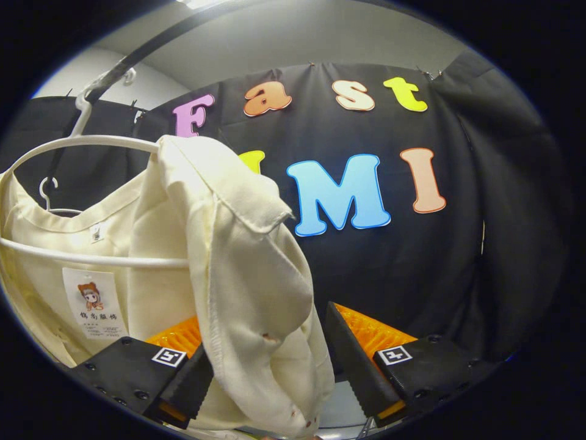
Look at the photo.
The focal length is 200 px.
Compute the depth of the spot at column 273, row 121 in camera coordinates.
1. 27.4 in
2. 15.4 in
1
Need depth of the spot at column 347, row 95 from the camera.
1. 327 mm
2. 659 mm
2
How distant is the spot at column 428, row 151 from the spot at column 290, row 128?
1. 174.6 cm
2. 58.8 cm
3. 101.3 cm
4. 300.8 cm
2
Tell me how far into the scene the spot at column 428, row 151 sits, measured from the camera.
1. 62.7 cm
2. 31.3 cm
1
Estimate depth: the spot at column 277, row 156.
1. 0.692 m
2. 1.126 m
1
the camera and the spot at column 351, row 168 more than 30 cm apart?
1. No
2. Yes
2
